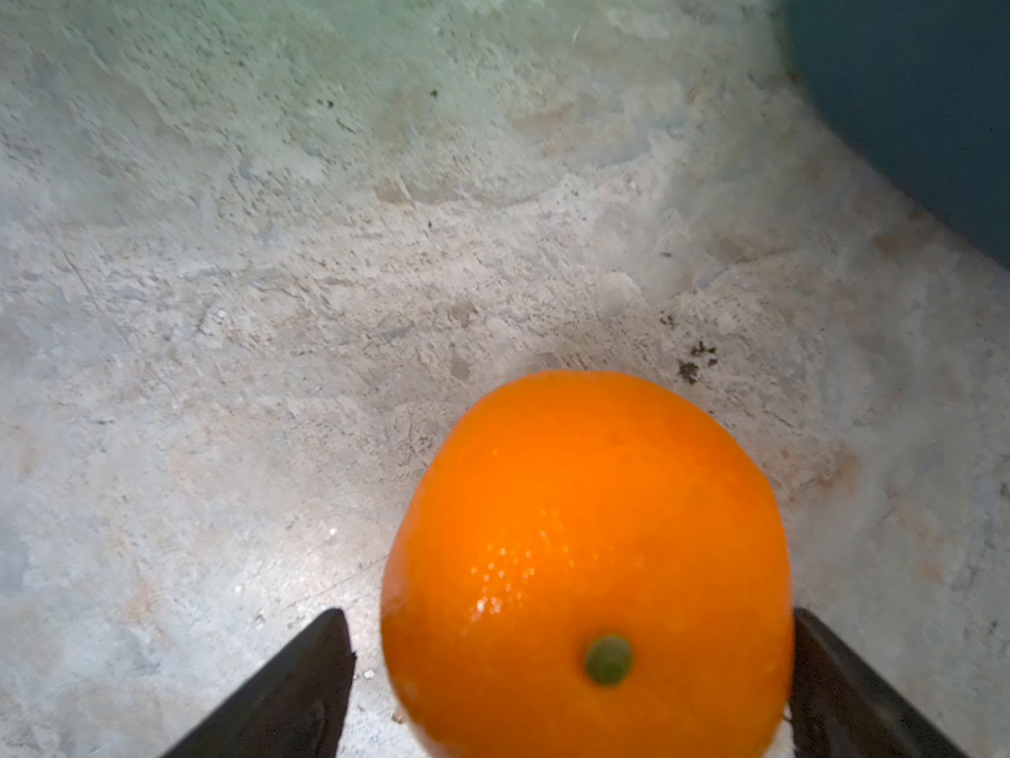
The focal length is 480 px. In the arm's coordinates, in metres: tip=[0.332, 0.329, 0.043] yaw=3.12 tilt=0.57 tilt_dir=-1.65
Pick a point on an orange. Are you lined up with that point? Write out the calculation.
Orange: at (583, 554)
Where the gripper would land: (561, 630)
Gap right in the picture: about 0.002 m
Gap up in the picture: about 0.021 m
Picture right, in the arm's axes = (cos(yaw), sin(yaw)) = (cos(3.12), sin(3.12)) = (-1.000, 0.022)
Picture up, in the arm's axes = (-sin(yaw), cos(yaw)) = (-0.022, -1.000)
Move = gap right * picture right + gap up * picture up = 0.002 * (-1.000, 0.022) + 0.021 * (-0.022, -1.000) = (-0.002, -0.021) m
Goal = tip + move = (0.332, 0.329) + (-0.002, -0.021) = (0.330, 0.308) m
Length of the move = sqrt((-0.002)^2 + (-0.021)^2) = 0.021 m
Lined up (within 0.02 m)? 0.021 >= 0.02, so no
